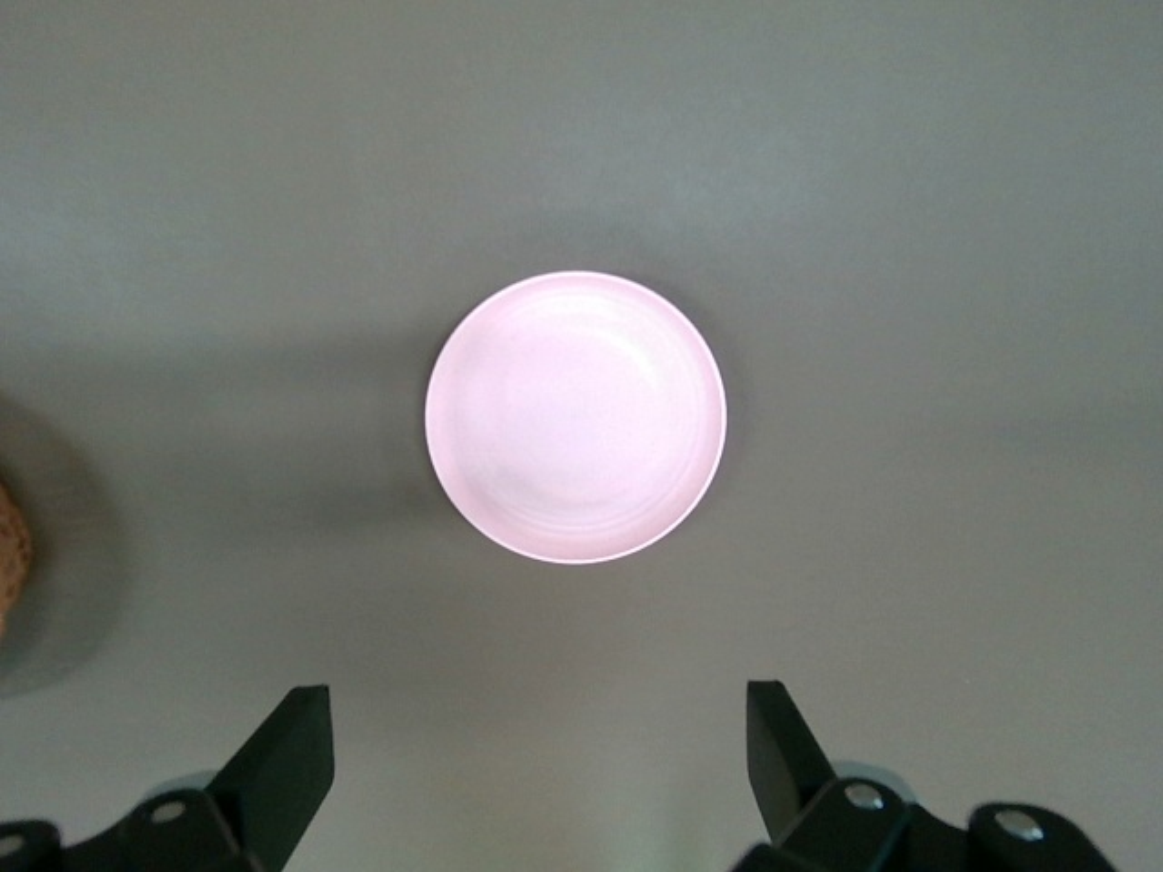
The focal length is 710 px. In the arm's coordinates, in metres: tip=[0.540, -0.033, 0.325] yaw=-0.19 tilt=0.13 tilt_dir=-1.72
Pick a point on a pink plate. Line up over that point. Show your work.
Pink plate: pixel (575, 416)
Going straight down, the gripper lands at: (562, 409)
Offset right in the picture ≈ 0.008 m
Offset up in the picture ≈ -0.005 m
Picture right, in the arm's axes = (cos(yaw), sin(yaw)) = (cos(-0.19), sin(-0.19)) = (0.982, -0.189)
Picture up, in the arm's axes = (-sin(yaw), cos(yaw)) = (0.189, 0.982)
Move = offset right × picture right + offset up × picture up = 0.008 × (0.982, -0.189) + (-0.005) × (0.189, 0.982) = (0.007, -0.006) m
Goal = tip + move = (0.540, -0.033) + (0.007, -0.006) = (0.547, -0.039) m
Distance to move = √(0.007² + (-0.006)²) = 0.009 m
Lined up to begin with (within 0.02 m)? 0.009 < 0.02, so yes
